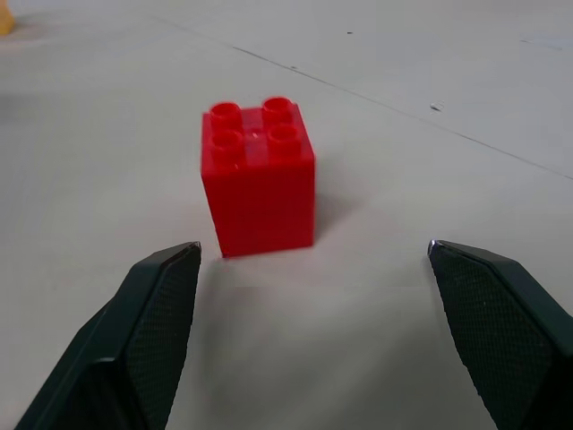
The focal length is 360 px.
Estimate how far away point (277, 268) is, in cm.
10.9
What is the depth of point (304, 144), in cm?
9.5
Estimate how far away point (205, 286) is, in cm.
10.6
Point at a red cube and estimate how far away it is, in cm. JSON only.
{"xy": [258, 177], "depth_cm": 9.2}
